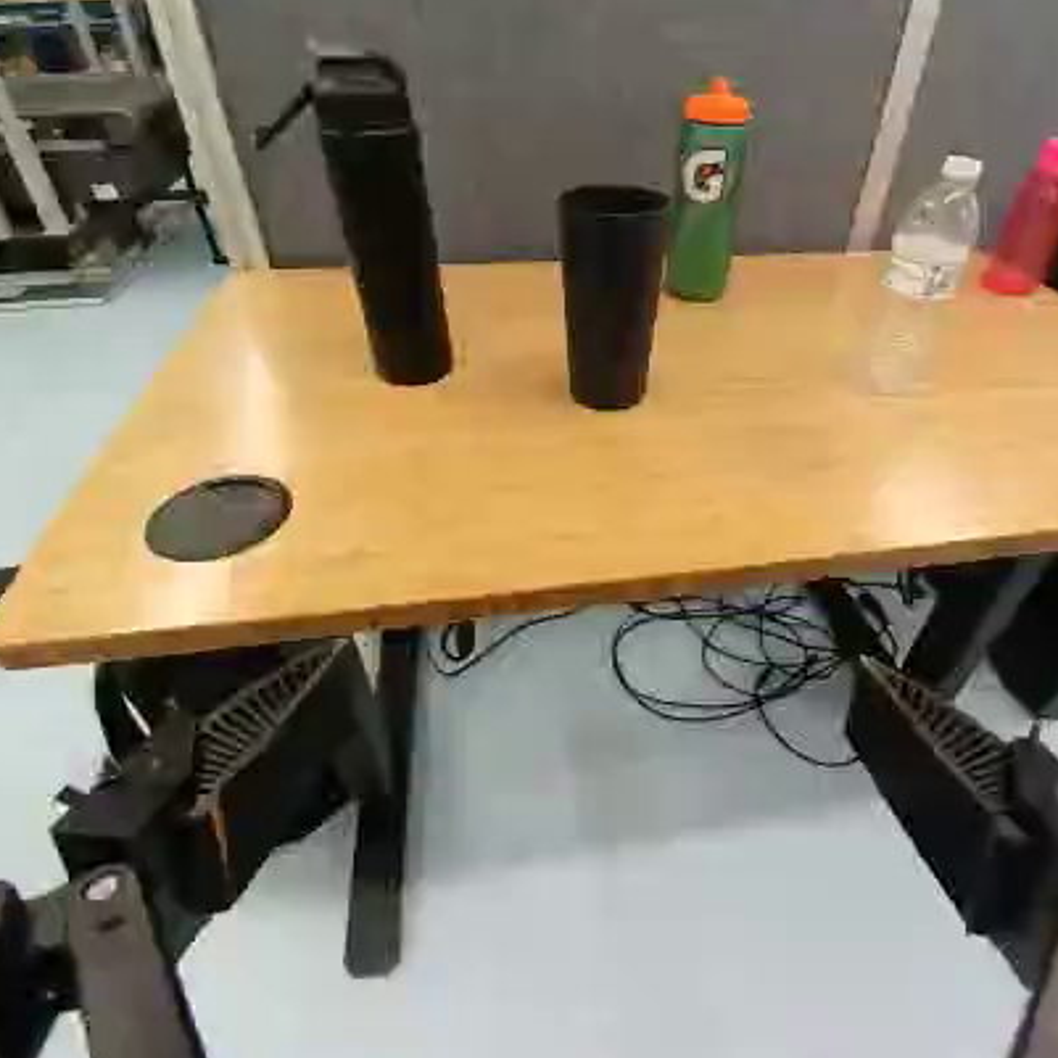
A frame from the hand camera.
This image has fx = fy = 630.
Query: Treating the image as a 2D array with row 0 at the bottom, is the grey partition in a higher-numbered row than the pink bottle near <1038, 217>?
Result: yes
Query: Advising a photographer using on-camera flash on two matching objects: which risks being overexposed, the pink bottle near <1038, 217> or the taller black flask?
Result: the taller black flask
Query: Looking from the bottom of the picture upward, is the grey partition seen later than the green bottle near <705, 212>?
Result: yes
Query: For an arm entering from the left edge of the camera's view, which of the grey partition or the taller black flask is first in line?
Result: the taller black flask
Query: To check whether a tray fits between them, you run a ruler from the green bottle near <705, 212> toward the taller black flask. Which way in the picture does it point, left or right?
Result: left
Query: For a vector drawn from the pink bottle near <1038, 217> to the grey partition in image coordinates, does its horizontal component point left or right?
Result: left
